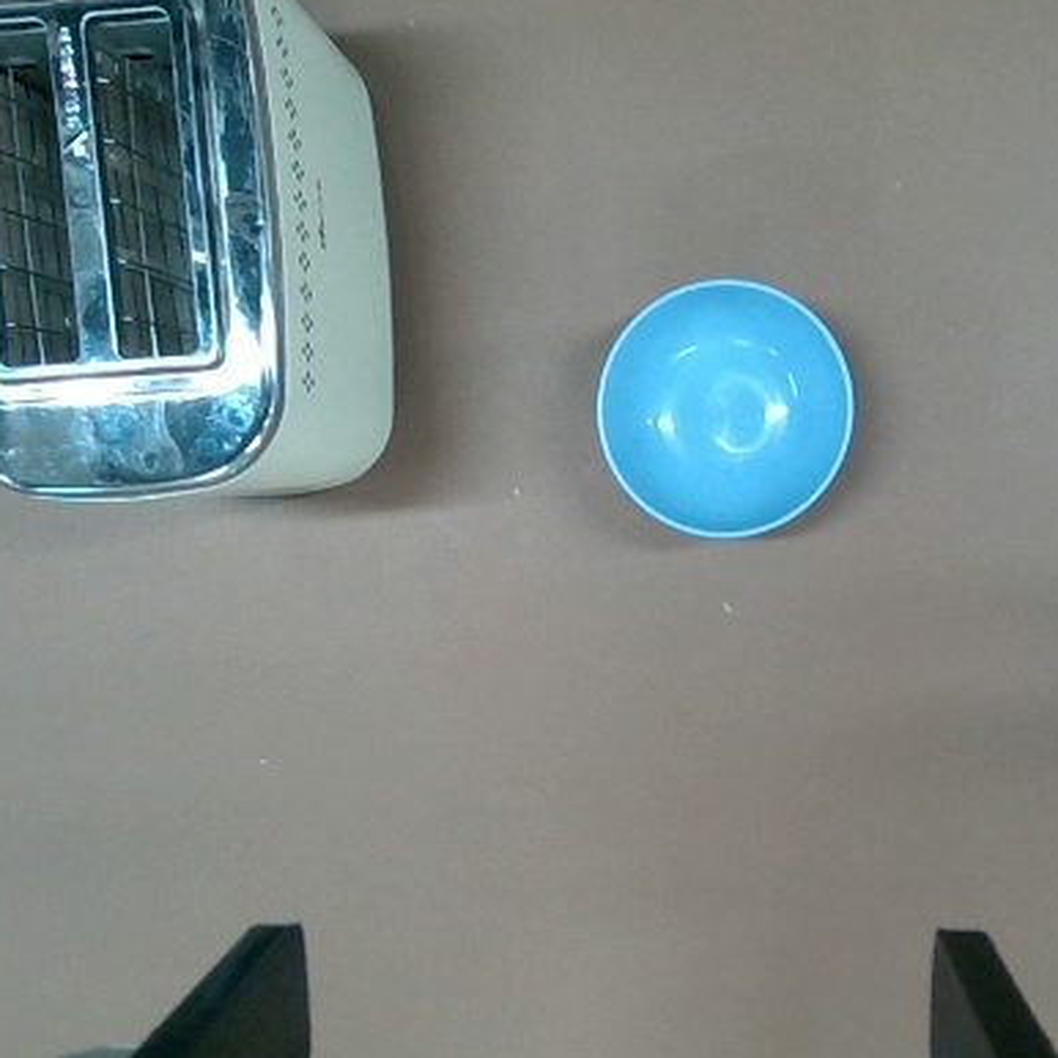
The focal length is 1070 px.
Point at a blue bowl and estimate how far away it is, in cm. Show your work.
Position in the image: (727, 387)
Endpoints: (598, 408), (853, 408)
Size in pixels = 853 - 598 = 255 px
Actual size ≈ 13.8 cm
Distance from the camera = focal length · actual size / size in pixels = 1070 · 13.8 / 255 = 57.9 cm
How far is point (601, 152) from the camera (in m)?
0.599
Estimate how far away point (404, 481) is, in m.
0.622
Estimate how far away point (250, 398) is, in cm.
45.2
